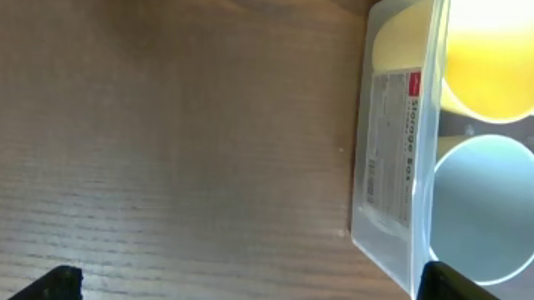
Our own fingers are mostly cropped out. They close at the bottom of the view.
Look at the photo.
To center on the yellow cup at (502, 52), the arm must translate right.
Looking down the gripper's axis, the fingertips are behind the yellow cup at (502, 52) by 7.0 inches.
